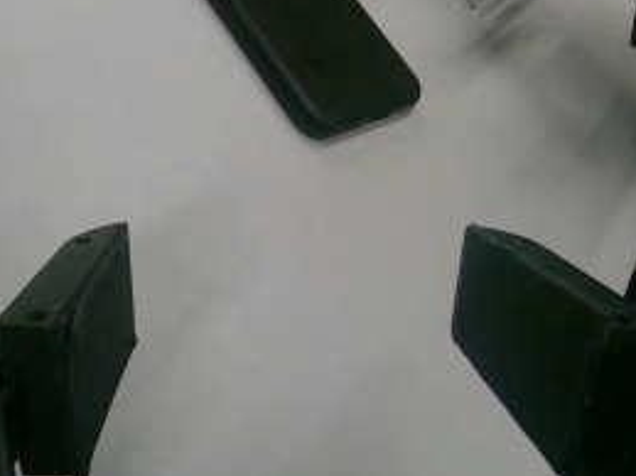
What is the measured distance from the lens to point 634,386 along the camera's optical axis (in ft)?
0.256

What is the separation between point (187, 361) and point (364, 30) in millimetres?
181

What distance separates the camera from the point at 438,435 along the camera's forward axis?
0.189 meters

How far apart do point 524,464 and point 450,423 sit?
34 mm

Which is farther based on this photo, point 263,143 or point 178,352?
point 263,143

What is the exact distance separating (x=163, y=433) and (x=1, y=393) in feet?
0.279

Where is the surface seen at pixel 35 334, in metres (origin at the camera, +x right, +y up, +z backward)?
(-0.036, -0.012, -0.063)

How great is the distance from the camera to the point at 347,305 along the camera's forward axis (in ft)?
0.634

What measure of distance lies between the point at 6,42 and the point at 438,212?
0.182m

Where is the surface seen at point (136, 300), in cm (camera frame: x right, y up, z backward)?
(-5.4, -1.9, -15.3)

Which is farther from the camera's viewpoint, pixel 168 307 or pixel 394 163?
pixel 394 163

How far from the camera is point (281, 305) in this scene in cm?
17.9

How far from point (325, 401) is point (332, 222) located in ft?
0.227

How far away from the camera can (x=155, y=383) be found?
14.5cm

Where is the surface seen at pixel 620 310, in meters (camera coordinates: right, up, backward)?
(0.040, -0.010, -0.078)

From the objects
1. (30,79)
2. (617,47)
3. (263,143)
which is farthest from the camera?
(617,47)

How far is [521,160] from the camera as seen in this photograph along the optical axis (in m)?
0.296

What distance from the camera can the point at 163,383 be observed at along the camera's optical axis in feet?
0.480

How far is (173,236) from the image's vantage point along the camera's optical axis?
169 mm

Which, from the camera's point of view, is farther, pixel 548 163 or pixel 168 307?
pixel 548 163

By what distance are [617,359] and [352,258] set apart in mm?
131

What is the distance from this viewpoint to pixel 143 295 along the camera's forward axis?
0.155m

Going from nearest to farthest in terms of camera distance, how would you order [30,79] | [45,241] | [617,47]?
[45,241] → [30,79] → [617,47]
